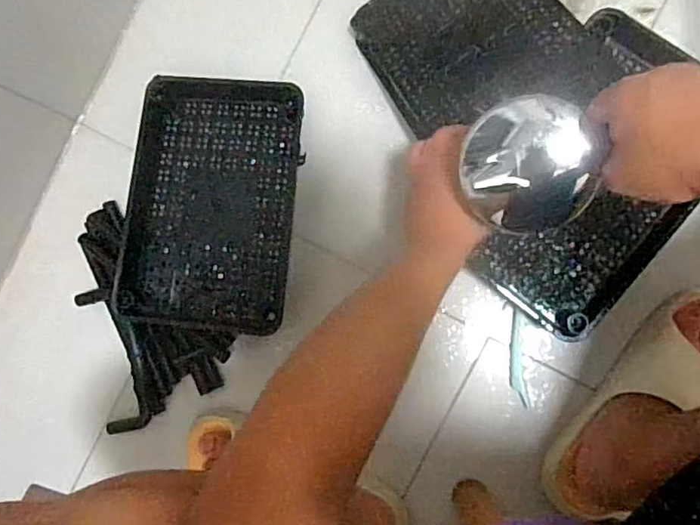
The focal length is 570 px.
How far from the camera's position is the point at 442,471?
728 millimetres

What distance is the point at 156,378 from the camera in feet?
2.458

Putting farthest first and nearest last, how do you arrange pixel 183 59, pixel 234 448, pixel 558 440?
pixel 183 59 > pixel 558 440 > pixel 234 448

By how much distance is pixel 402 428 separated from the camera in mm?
739

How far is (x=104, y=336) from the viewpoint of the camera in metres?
0.821

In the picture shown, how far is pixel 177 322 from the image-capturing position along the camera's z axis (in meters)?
0.733

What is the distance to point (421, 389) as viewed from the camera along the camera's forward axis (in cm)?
73.9

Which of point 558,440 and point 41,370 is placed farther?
point 41,370

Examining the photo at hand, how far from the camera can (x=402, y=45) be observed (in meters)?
0.686

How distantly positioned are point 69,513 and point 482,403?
51.7cm

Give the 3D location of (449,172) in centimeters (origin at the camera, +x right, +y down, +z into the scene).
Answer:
(8.9, -8.0, 51.1)

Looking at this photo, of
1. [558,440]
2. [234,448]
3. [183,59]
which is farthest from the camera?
[183,59]

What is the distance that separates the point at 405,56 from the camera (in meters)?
0.683

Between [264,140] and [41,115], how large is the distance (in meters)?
0.303

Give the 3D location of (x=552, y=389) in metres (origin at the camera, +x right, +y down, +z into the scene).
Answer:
(0.248, 0.156, 0.709)

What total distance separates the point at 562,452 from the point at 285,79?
1.908 feet

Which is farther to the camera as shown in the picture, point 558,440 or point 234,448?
point 558,440

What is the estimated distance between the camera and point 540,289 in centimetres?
68.2

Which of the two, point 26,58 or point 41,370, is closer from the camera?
point 26,58

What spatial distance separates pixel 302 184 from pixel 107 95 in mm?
312

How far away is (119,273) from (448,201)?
0.433 meters

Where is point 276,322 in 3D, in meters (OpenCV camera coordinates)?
(-0.091, 0.074, 0.702)

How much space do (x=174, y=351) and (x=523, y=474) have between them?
1.539ft
